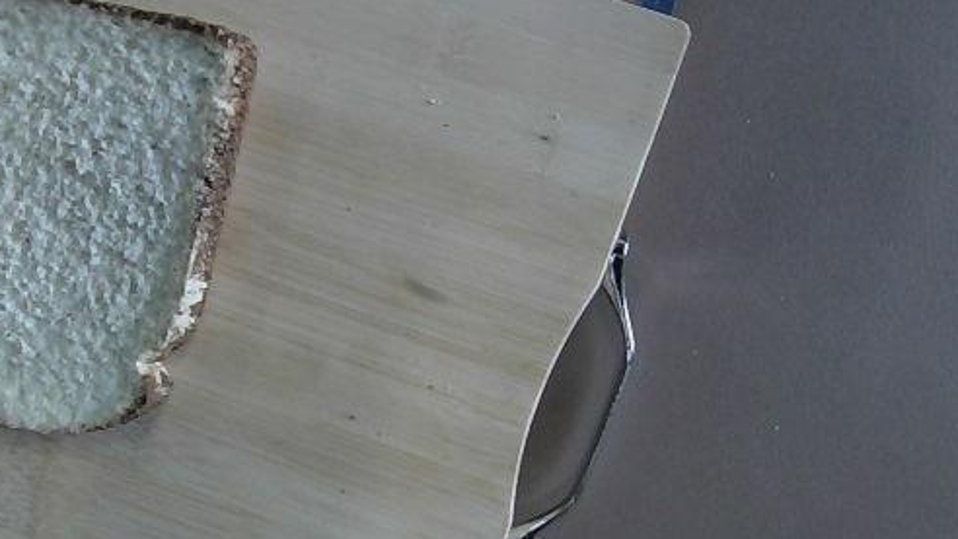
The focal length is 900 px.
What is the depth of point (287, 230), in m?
0.293
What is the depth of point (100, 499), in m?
0.315
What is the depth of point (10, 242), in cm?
30.2
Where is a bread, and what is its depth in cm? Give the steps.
Position in the image: (55, 203)
Opposite edges: (0, 425), (87, 0)
Span in the image = √((87 - 0)² + (425 - 0)²) = 434 px
True span ≈ 14.7 cm
Depth = focal length · true span / span in the image = 900 · 14.7 / 434 = 30.5 cm
